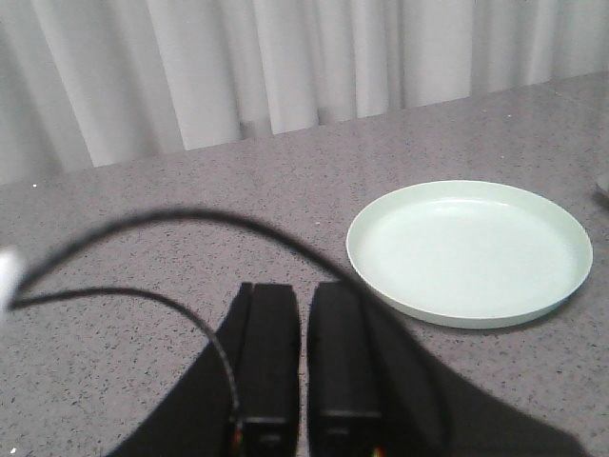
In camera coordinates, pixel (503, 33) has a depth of 689 millimetres.
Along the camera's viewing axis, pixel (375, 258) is 393 millimetres out.
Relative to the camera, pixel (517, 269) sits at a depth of 361 millimetres.
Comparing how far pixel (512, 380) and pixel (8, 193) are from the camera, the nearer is pixel (512, 380).
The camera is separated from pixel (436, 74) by 685 millimetres.
